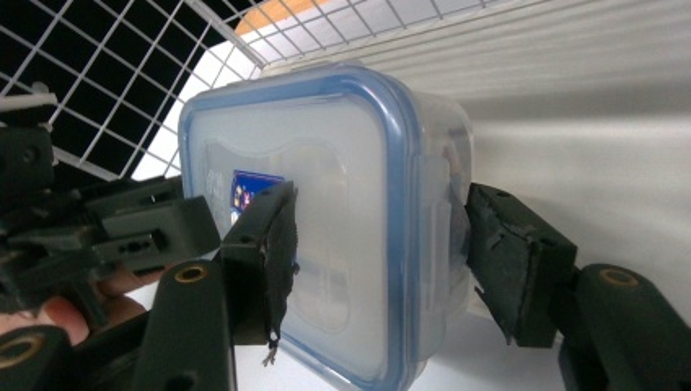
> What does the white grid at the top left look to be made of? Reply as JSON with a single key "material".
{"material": "metal wire"}
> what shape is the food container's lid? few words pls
rectangle with rounded corners
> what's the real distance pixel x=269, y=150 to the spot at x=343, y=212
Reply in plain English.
The vector from pixel x=269, y=150 to the spot at x=343, y=212 has a length of 3.4 cm.
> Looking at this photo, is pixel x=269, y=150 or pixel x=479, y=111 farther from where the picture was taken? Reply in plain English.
Of pixel x=269, y=150 and pixel x=479, y=111, the more distant from the viewpoint is pixel x=479, y=111.
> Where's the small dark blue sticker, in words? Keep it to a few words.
on the container's lid
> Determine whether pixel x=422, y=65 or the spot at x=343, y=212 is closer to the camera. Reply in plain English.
Of the two, pixel x=422, y=65 and the spot at x=343, y=212, the one nearest the camera is the spot at x=343, y=212.
